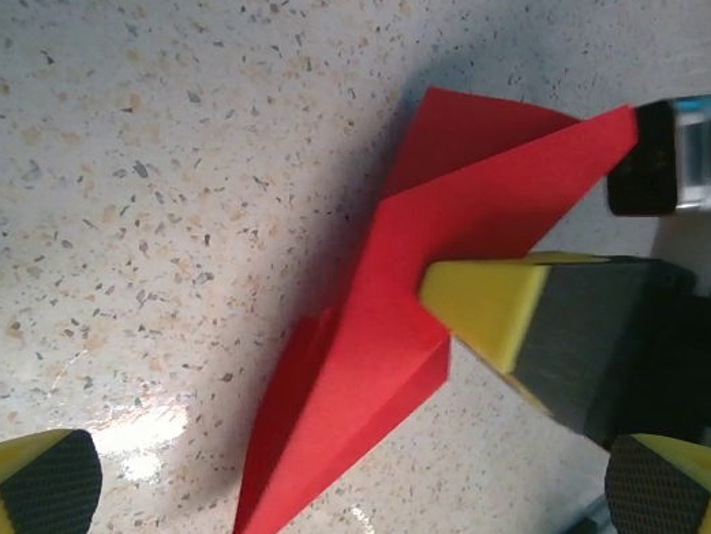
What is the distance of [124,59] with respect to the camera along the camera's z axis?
5.39 inches

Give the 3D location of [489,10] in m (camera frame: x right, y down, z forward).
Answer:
(0.062, -0.119, 0.245)

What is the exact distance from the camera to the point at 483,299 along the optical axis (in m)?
0.17

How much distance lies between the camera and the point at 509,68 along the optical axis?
26.6 cm

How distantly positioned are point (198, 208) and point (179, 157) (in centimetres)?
1.6

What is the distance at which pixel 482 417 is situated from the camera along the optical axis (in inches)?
12.36

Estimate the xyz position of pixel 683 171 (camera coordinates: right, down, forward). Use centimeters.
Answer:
(11.4, -3.3, 18.5)

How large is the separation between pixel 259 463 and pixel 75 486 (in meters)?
0.09

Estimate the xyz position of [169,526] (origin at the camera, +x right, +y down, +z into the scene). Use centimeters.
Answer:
(-6.2, 8.6, 17.4)

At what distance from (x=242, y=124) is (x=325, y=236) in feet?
0.17

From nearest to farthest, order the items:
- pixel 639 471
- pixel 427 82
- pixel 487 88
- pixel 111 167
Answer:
pixel 639 471
pixel 111 167
pixel 427 82
pixel 487 88

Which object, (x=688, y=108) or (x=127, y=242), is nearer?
(x=127, y=242)

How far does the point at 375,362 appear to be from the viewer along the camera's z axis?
179mm

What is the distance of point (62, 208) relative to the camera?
13.3cm

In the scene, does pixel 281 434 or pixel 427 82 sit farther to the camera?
pixel 427 82

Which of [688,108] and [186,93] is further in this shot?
[688,108]

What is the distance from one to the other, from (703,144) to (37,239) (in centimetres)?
20.9

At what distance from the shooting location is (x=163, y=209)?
15.2cm

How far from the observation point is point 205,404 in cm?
17.5

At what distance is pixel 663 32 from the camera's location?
1.336 ft

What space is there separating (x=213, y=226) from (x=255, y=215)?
0.02 m

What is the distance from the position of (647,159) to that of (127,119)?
180 mm

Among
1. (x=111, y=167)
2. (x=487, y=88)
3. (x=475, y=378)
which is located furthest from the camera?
(x=475, y=378)
